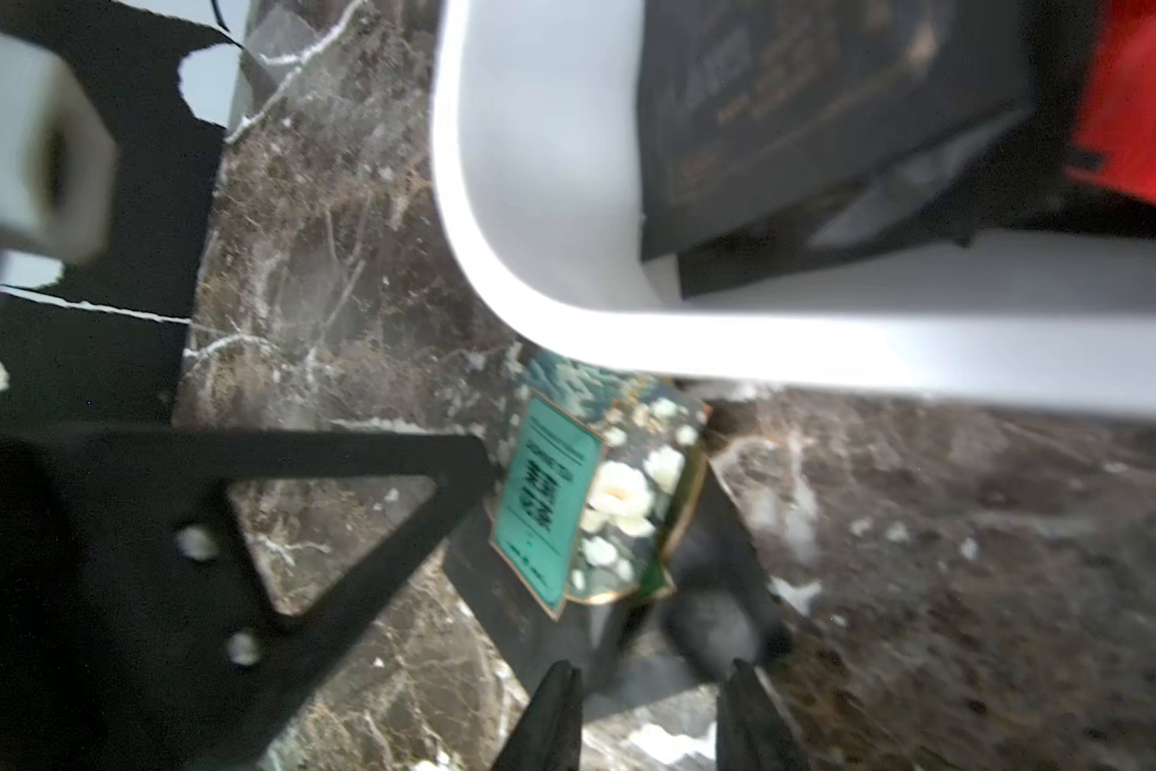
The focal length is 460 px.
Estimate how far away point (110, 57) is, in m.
0.33
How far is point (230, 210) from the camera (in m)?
0.34
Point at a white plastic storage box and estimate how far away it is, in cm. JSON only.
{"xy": [543, 88], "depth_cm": 8.9}
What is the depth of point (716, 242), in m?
0.10
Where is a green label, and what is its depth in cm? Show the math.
Location: (561, 449)
Edge pixels: (524, 579), (567, 415)
Span in the image = √((567 − 524)² + (579 − 415)²) = 170 px
Actual span ≈ 4.5 cm
Depth = focal length × actual span / span in the image = 460 × 4.5 / 170 = 12.2 cm
